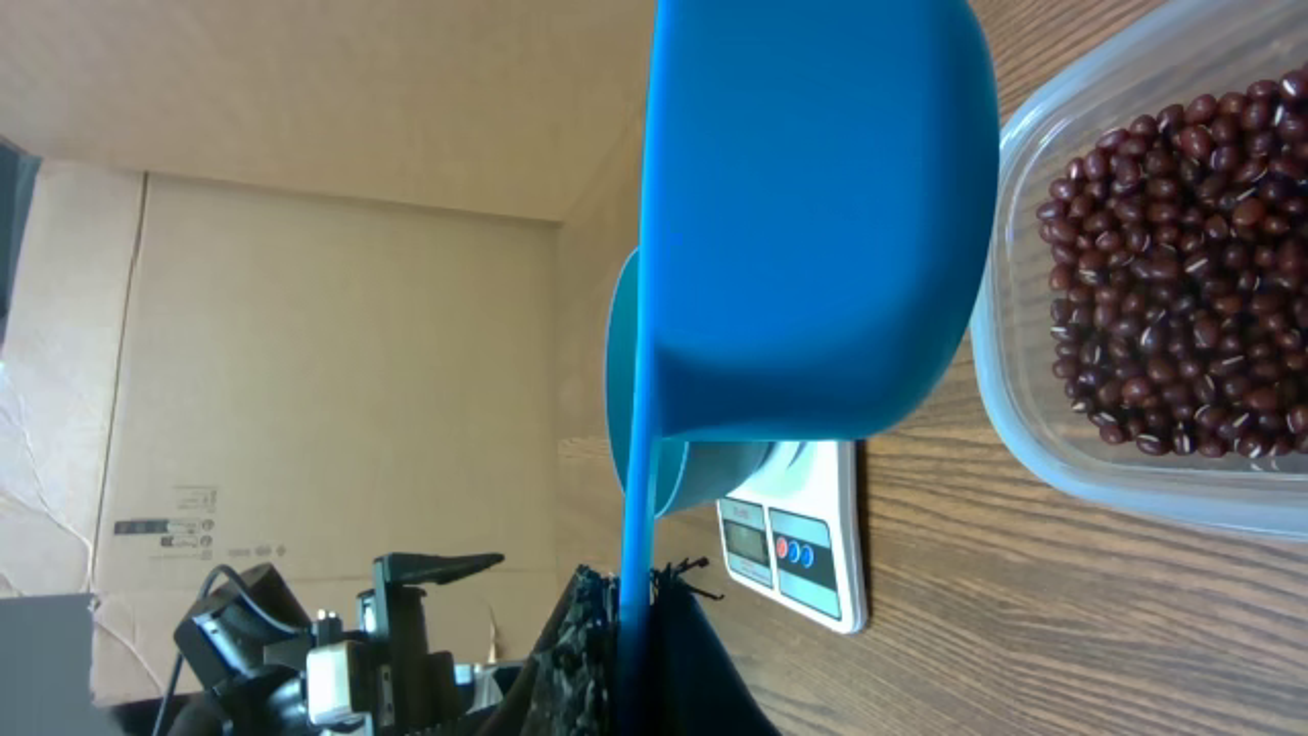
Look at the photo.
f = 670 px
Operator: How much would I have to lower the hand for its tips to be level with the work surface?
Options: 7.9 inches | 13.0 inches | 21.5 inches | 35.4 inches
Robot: 7.9 inches
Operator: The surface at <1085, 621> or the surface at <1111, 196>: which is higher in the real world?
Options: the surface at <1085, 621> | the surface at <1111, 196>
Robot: the surface at <1111, 196>
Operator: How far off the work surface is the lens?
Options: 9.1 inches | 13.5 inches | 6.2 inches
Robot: 9.1 inches
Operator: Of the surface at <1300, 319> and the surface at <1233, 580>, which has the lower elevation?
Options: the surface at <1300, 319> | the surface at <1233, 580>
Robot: the surface at <1233, 580>
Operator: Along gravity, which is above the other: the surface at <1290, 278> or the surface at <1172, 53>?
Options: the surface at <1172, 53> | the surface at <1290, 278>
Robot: the surface at <1172, 53>
